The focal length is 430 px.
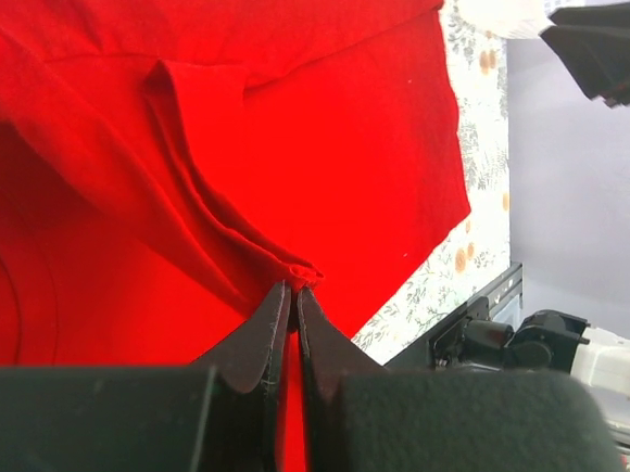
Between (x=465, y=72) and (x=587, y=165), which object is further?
(x=587, y=165)

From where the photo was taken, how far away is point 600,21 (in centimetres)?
39.9

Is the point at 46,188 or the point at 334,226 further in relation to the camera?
the point at 334,226

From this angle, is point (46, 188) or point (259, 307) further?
point (46, 188)

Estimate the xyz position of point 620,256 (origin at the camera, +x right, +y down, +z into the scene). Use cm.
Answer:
(51.1, 3.5, 72.9)

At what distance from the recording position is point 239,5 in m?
0.286

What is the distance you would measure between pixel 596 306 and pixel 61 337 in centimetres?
84.7

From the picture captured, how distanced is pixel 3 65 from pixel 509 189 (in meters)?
0.805

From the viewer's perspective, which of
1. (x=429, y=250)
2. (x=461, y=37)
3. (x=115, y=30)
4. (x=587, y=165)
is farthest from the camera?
(x=587, y=165)

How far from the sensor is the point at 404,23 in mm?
460

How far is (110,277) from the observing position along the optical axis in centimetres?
22.2

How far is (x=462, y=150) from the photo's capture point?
60.3 centimetres

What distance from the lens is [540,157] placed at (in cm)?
76.6

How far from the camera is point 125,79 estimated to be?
0.221 meters

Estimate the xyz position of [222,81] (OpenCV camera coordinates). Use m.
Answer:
(-0.058, -0.096, 0.264)

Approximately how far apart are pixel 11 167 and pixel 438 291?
1.604ft

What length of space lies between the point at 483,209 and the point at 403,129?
280mm

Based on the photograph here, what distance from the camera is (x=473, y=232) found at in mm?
649

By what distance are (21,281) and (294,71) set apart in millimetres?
240

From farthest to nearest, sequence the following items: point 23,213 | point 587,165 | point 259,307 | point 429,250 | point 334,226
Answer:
point 587,165, point 429,250, point 334,226, point 23,213, point 259,307

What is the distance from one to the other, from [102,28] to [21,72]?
2.30 inches

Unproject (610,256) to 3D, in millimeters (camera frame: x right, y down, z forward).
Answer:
(501, 35, 737)

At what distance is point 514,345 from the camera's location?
0.547 meters
